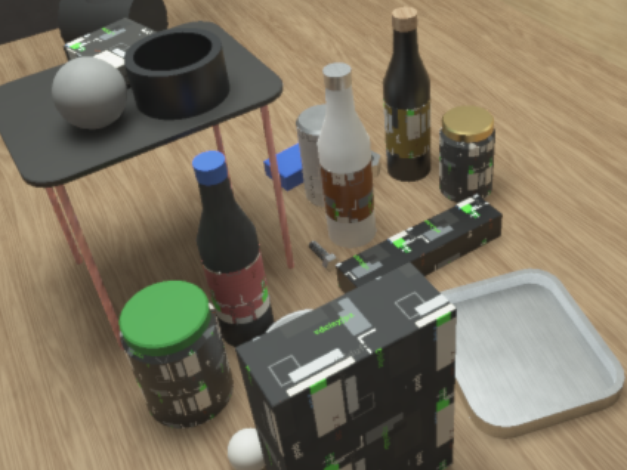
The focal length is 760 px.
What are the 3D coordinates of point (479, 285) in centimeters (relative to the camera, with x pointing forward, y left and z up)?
(83.8, -18.3, -5.6)

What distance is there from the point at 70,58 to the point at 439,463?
549 mm

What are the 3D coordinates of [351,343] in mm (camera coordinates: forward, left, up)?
(551, -27, -78)

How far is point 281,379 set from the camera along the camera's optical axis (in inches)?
21.06

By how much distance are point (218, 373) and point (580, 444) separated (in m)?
0.345

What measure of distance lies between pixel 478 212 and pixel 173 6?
0.869 m

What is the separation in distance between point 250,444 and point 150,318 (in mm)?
146

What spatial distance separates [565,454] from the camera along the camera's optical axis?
2.299 feet

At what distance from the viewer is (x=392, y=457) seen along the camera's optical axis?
641 mm

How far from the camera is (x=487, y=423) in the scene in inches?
28.08

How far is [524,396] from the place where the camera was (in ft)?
2.451

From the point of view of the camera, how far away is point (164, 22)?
1.108 metres

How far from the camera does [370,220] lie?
91.9 cm

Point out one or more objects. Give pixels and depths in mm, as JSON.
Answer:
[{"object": "jar", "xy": [466, 152], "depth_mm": 910}, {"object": "bottle", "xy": [345, 163], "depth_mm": 846}]

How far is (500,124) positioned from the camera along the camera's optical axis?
1.092m
